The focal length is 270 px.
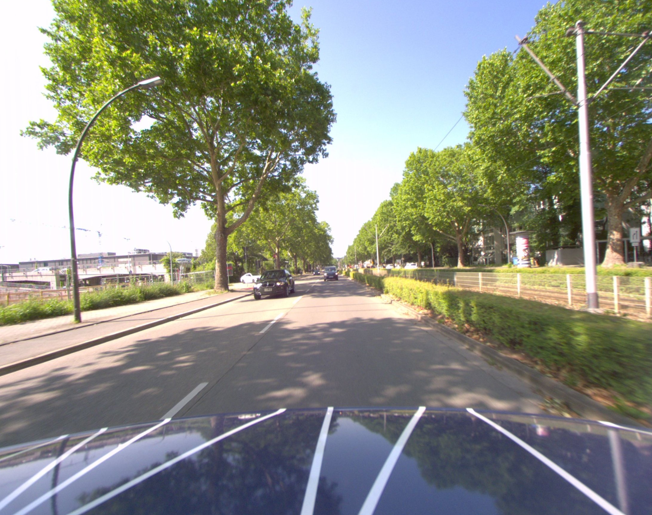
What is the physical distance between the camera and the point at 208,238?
54.0m

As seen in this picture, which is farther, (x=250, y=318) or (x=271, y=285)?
(x=271, y=285)

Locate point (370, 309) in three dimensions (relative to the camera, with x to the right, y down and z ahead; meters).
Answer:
(1.87, 2.12, 10.94)

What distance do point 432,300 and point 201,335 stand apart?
6.49 meters

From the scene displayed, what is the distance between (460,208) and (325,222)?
118 feet

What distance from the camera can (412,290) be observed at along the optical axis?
9151 mm

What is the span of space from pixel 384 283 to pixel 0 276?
5909 cm

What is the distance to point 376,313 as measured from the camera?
10.0 m

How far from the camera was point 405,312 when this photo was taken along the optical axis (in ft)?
30.5

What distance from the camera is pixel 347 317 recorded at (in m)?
9.40

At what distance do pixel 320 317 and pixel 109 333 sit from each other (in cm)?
653

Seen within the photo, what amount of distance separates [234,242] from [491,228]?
4424 cm

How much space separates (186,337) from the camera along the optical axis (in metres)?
7.64

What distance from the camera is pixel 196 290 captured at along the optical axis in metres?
24.6

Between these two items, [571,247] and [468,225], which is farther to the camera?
[468,225]

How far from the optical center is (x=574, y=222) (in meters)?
32.3

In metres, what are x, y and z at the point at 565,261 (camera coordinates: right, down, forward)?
(26.34, 0.43, 29.15)

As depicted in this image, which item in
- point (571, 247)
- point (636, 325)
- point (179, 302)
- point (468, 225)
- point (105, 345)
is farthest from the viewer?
point (468, 225)

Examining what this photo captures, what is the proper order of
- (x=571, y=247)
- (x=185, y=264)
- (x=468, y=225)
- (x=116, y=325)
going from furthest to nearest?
1. (x=468, y=225)
2. (x=185, y=264)
3. (x=571, y=247)
4. (x=116, y=325)

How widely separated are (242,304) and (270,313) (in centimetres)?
480

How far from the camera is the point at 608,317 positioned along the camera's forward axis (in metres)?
6.39

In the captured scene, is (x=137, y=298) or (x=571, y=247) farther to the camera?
(x=571, y=247)

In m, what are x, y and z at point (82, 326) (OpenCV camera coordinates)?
(-8.39, 2.41, 9.45)
